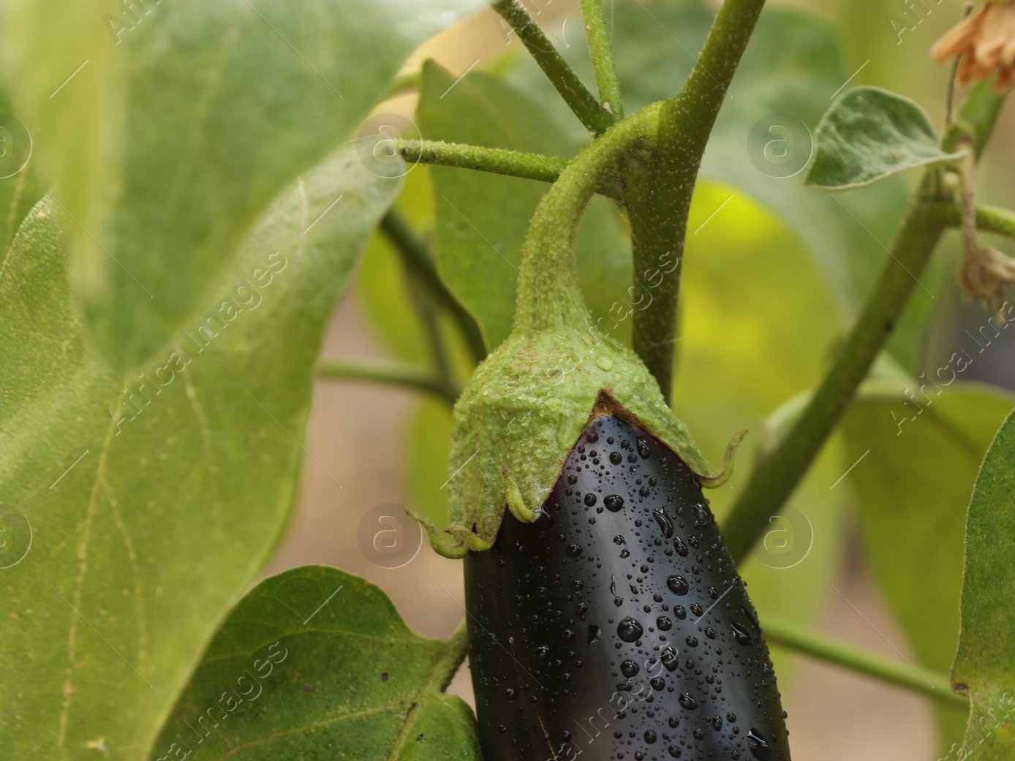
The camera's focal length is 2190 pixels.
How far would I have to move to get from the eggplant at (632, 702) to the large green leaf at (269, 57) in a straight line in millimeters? approximately 148 mm
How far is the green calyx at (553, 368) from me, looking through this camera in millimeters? approximately 430 mm
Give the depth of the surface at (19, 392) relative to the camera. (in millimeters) approximately 424 mm
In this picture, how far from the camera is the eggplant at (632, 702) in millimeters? approximately 417 mm
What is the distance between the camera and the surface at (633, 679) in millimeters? approximately 418 mm
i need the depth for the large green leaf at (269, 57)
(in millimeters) approximately 341 mm
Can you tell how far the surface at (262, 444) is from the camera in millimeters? approximately 382 mm
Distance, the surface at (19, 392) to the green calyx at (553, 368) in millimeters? approximately 104 mm
